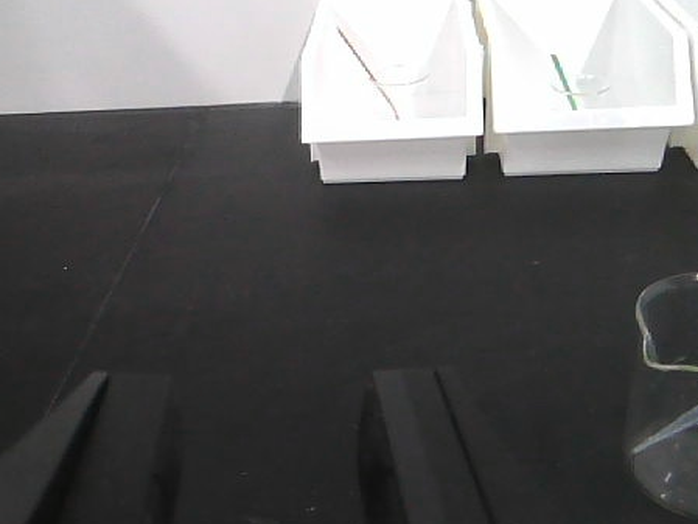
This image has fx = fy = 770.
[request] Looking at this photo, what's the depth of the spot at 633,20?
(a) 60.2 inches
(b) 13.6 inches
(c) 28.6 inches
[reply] (c)
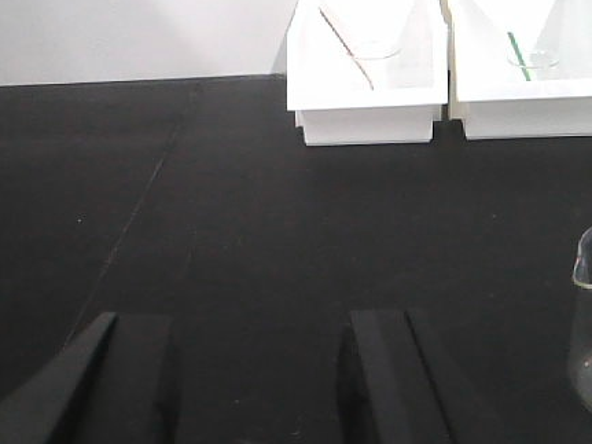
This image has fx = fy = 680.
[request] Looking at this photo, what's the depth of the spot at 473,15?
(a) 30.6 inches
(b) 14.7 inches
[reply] (a)
